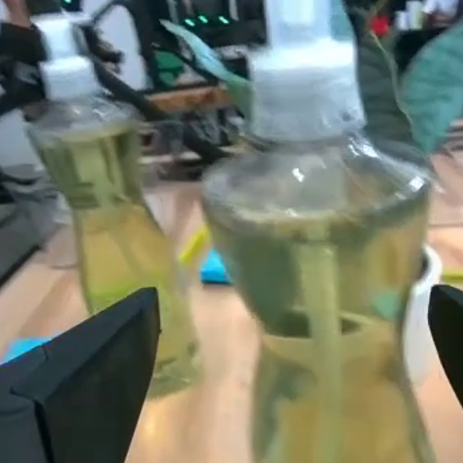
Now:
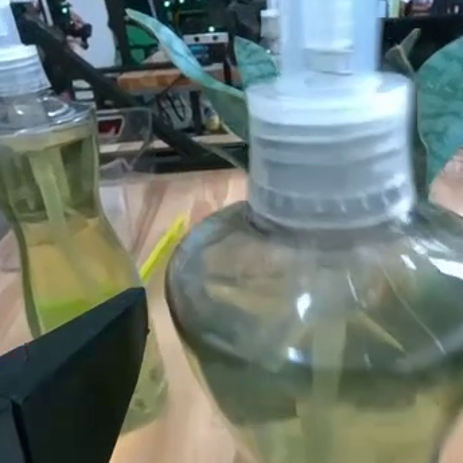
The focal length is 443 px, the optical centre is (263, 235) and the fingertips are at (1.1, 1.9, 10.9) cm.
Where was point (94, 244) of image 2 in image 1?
[140, 229]
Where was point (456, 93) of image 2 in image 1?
[445, 80]
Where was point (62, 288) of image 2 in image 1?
[113, 272]
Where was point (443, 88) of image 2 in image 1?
[433, 76]
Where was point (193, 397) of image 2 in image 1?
[225, 367]
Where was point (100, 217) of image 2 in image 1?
[144, 205]
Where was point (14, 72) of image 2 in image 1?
[72, 79]
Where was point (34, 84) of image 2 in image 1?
[89, 89]
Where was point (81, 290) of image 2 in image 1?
[128, 268]
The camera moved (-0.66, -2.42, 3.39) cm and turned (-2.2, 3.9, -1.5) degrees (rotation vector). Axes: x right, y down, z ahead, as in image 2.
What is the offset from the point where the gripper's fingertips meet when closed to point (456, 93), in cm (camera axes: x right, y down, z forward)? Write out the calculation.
In image 1: (445, 80)
Lens distortion: small
Without the rotation = (445, 80) rotated by (2.2, -3.9, 1.5) degrees = (417, 69)
Parallax in x = 417 − 456 = -39 px
Pixels from centre = 417 − 263 = 154 px
Depth = (focal length × move right − pixels from centre × move ahead) / parallax = (443 × (-0.66) − 154 × 3.39) / (-39) = (-292.38 − 522.06) / (-39) = -814.44 / (-39) = 20.9 cm
Right of the camera = (x − centre x) × depth / focal length = (456 − 263) × 20.9 / 443 = 9.1 cm
Down from the camera = (y − centre y) × depth / focal length = (93 − 235) × 20.9 / 443 = -6.7 cm
From the fingertips = (right, down, depth) − fingertips = (9.1, -6.7, 20.9) − (1.1, 1.9, 10.9) = (8.0, -8.6, 10.0) cm
If I closed now, would that point be between the fingertips? no
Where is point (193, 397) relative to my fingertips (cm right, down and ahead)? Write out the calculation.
In image 1: (225, 367)
Lens distortion: small
Without the rotation = (225, 367) rotated by (2.2, -3.9, 1.5) degrees = (192, 348)
Parallax in y = 348 − 397 = -49 px
Pixels from centre = 348 − 235 = 113 px
Depth = (focal length × move down − pixels from centre × move ahead) / parallax = (443 × (-2.42) − 113 × 3.39) / (-49) = (-1072.06 − 383.07) / (-49) = -1455.13 / (-49) = 29.7 cm
Right of the camera = (x − centre x) × depth / focal length = (193 − 263) × 29.7 / 443 = -4.7 cm
Down from the camera = (y − centre y) × depth / focal length = (397 − 235) × 29.7 / 443 = 10.9 cm
From the fingertips = (right, down, depth) − fingertips = (-4.7, 10.9, 29.7) − (1.1, 1.9, 10.9) = (-5.8, 9.0, 18.8) cm
If I closed now, would that point be between the fingertips? no
